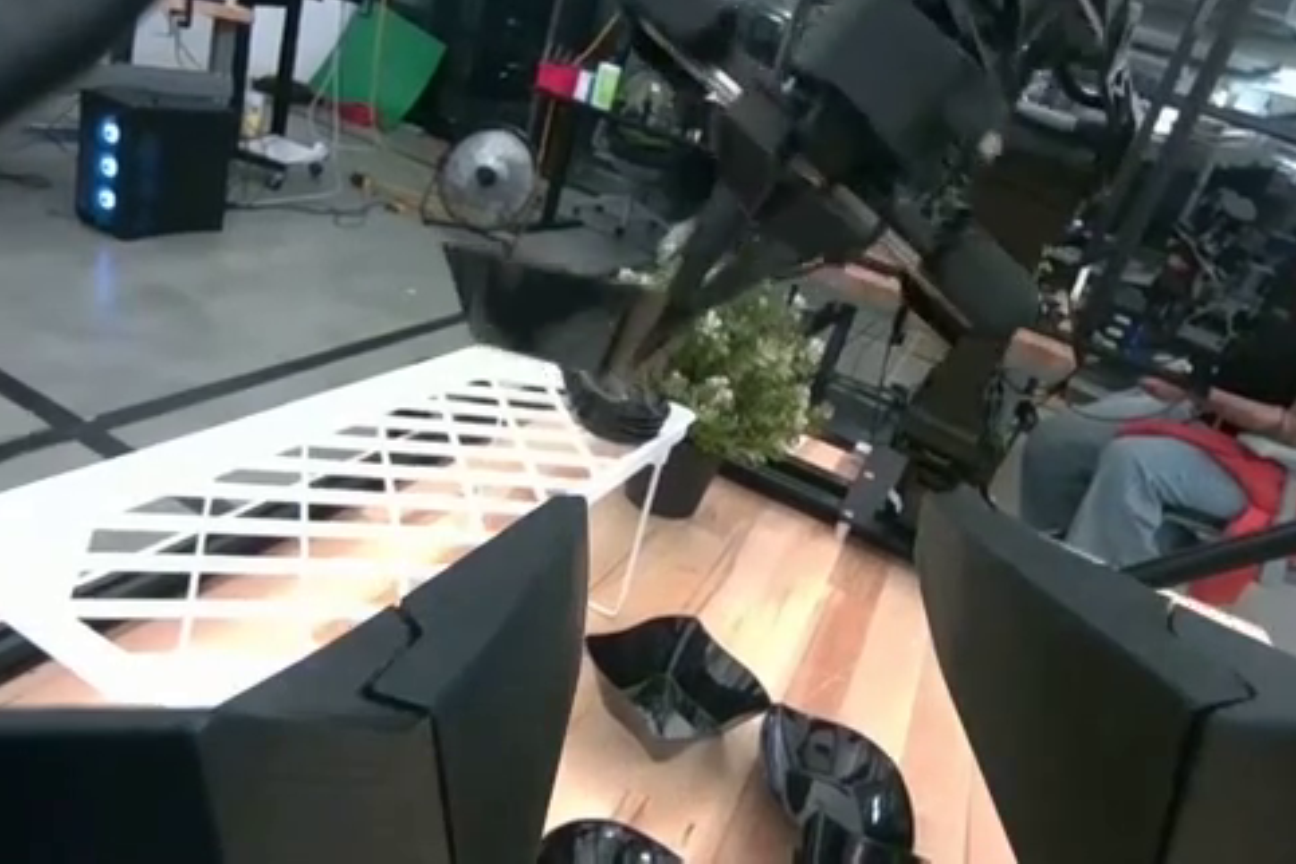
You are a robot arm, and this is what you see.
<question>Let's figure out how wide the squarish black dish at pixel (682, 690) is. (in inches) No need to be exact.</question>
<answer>3 inches</answer>
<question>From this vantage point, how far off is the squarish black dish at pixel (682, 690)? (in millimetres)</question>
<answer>496 millimetres</answer>
